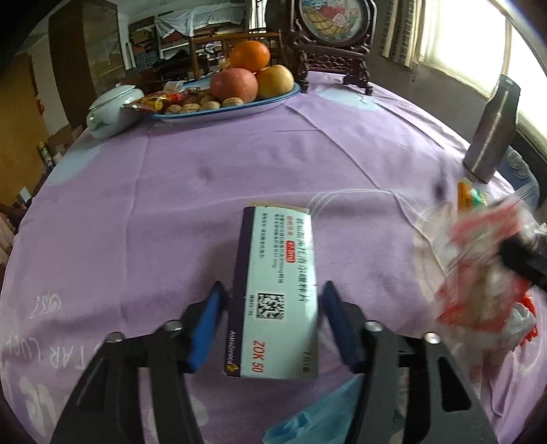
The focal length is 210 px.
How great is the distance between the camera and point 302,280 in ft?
0.343

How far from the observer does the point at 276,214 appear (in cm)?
12.7

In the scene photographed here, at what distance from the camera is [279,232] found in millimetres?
119

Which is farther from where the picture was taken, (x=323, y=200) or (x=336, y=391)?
(x=323, y=200)

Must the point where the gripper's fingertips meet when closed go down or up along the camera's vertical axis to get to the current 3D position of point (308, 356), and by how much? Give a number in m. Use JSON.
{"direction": "down", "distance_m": 0.021}

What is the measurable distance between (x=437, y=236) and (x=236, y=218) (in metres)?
0.182

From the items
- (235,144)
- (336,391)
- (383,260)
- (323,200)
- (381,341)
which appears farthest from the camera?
(235,144)

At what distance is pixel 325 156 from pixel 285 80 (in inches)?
8.51

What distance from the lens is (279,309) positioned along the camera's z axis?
9.4 cm

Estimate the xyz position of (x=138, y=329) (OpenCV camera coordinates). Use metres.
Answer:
(-0.090, 0.064, 0.106)

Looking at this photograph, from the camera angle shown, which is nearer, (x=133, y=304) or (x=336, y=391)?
(x=336, y=391)

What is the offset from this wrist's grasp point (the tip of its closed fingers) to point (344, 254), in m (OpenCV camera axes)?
(0.051, -0.019, 0.014)

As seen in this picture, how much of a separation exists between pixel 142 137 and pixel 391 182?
371mm

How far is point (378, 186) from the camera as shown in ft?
0.626

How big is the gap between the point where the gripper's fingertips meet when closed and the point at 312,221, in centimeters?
6.1

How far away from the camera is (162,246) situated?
14.6 centimetres

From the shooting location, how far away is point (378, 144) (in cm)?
24.8

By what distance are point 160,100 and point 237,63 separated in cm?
15.0

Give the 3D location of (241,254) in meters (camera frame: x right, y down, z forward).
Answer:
(-0.018, 0.012, 0.111)

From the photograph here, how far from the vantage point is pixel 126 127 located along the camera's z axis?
0.297 metres

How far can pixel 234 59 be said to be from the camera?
27.6cm

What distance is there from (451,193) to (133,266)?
348 mm

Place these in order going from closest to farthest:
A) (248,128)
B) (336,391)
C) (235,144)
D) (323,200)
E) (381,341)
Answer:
(381,341), (336,391), (323,200), (235,144), (248,128)

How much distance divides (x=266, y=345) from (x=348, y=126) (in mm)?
310

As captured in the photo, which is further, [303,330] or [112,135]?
[112,135]

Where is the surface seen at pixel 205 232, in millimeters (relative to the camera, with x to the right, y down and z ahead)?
(-52, 0, 155)

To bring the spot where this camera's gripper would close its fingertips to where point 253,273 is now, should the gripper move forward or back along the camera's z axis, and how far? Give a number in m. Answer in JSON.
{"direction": "back", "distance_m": 0.026}
